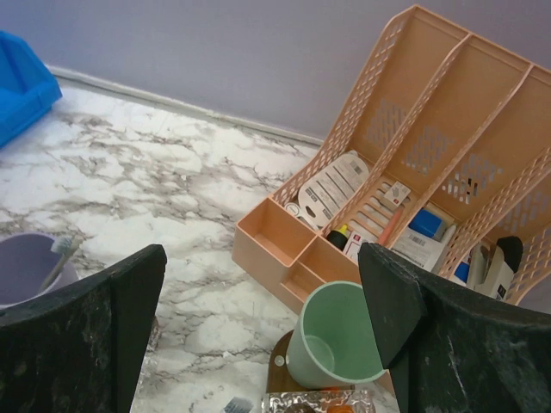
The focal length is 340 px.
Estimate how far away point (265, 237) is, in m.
0.50
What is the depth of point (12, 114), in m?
0.49
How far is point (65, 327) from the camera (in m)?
0.08
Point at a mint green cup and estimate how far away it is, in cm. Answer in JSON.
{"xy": [331, 352], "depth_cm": 39.8}
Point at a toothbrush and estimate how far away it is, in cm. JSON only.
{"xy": [65, 245], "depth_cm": 33.7}
